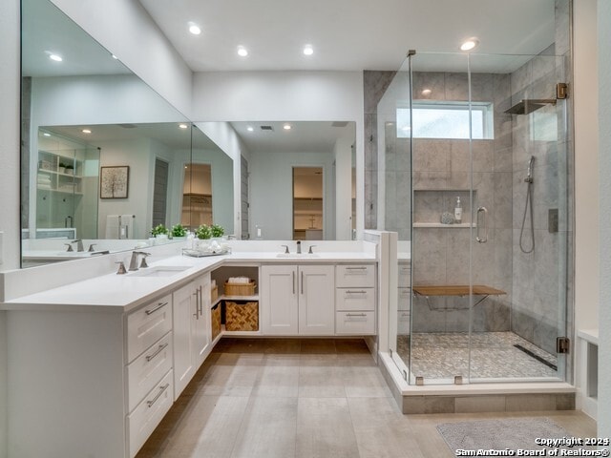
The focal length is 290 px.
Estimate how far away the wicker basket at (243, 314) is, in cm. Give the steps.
Edge pixels: (224, 316), (258, 316)
True size: about 32.1 cm
Size in the image = 258 - 224 = 34 px
Depth = focal length * true size / size in the image = 290 * 32.1 / 34 = 273.8 cm
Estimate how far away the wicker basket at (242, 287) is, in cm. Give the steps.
Edge pixels: (224, 290), (256, 288)
True size: about 30.4 cm
Size in the image = sqrt((256 - 224)^2 + (290 - 288)^2) = 32 px
Depth = focal length * true size / size in the image = 290 * 30.4 / 32 = 275.5 cm
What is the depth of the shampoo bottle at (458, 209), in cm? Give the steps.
Edge pixels: (458, 196), (458, 223)
True size: about 28.1 cm
Size in the image = 223 - 196 = 27 px
Depth = focal length * true size / size in the image = 290 * 28.1 / 27 = 301.8 cm
